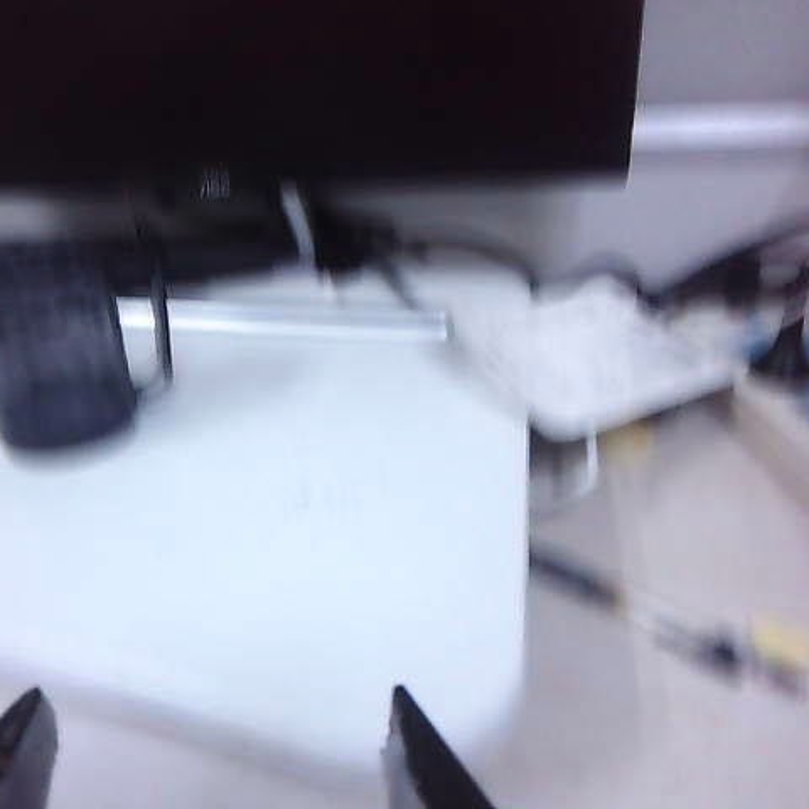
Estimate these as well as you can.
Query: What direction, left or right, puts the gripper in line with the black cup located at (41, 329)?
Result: left
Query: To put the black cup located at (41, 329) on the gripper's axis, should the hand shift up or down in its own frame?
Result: down
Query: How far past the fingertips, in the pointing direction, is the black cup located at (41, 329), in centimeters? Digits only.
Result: 26.4
